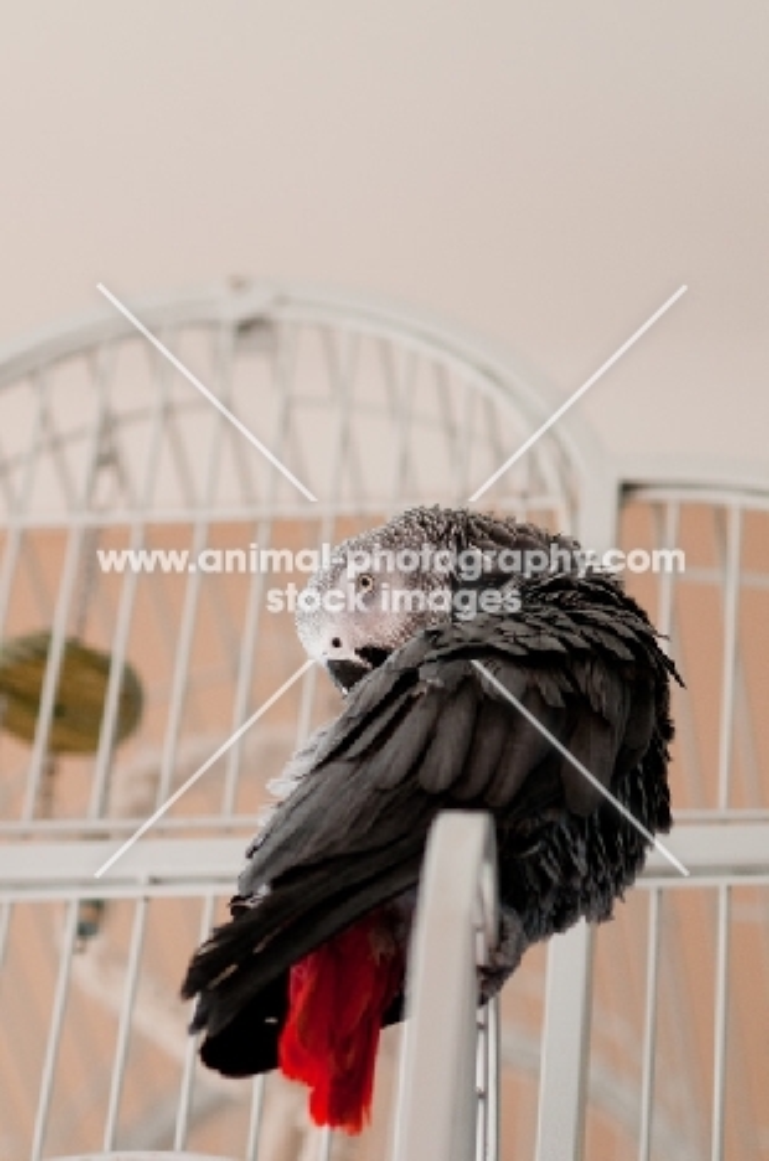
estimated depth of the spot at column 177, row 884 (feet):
3.9
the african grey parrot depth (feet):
2.9
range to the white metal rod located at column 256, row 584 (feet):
4.1
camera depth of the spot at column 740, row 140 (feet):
5.1
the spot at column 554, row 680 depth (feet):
3.0
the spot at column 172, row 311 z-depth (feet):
4.4
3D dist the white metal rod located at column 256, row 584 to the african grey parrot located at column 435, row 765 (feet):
1.3
